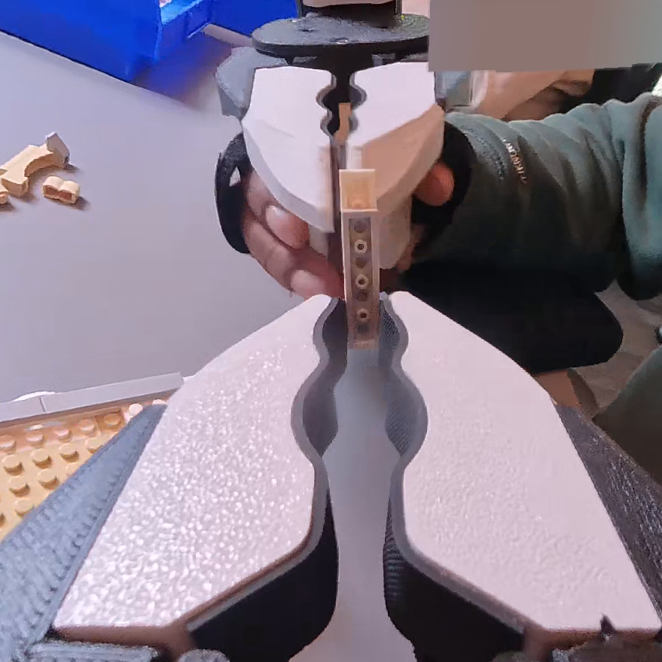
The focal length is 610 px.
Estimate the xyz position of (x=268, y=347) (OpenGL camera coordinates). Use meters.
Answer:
(-0.011, -0.003, -0.108)

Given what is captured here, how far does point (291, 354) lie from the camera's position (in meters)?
0.106

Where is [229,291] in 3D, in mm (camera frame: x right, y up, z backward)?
(-53, 20, -323)

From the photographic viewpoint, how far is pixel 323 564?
7.4 centimetres

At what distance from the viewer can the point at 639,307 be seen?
182.6 cm

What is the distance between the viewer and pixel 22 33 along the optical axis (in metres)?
0.452

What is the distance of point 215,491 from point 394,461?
201 millimetres

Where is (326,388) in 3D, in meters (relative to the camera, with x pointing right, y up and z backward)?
(0.000, -0.010, -0.101)

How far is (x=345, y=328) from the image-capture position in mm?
130

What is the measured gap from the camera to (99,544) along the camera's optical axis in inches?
2.88

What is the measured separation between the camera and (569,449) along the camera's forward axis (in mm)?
85

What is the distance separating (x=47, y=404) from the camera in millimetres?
204

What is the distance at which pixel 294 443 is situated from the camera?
0.087 metres
